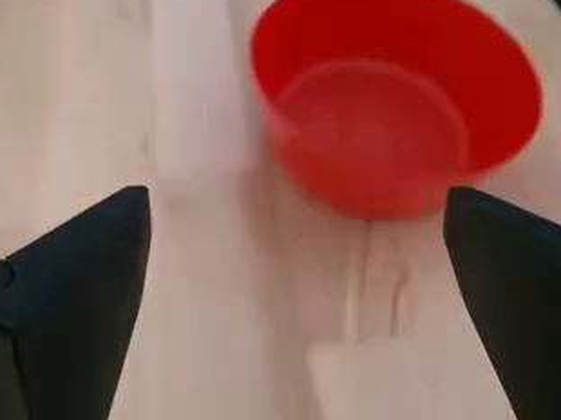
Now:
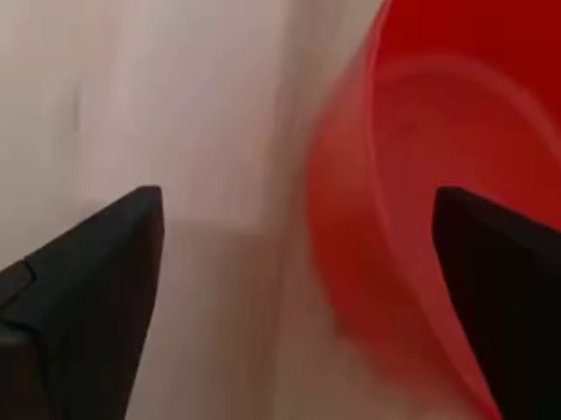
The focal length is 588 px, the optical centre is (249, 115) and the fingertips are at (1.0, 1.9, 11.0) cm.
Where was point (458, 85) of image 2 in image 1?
[349, 75]
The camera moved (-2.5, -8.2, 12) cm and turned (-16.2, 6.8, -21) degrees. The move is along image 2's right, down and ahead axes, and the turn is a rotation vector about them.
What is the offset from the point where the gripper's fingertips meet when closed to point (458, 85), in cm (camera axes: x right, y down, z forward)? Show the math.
In image 1: (349, 75)
Lens distortion: small
With the camera's turn undone = (349, 75) rotated by (16.2, -6.8, 21) degrees = (322, -66)
Shift in y = -66 - 85 = -151 px
Pixels from centre = -66 - 115 = -181 px
Depth = (focal length × move down - pixels from centre × move ahead) / shift = (588 × (-8.2) - (-181) × 12) / (-151) = (-4821.6 - (-2172)) / (-151) = -2649.6 / (-151) = 17.5 cm
Right of the camera = (x - centre x) × depth / focal length = (458 - 249) × 17.5 / 588 = 6.2 cm
Down from the camera = (y - centre y) × depth / focal length = (85 - 115) × 17.5 / 588 = -0.9 cm
Offset = (right, down, depth) - fingertips = (6.2, -0.9, 17.5) - (1.0, 1.9, 11.0) = (5.2, -2.8, 6.5) cm
If I closed now, would that point be between the fingertips? no
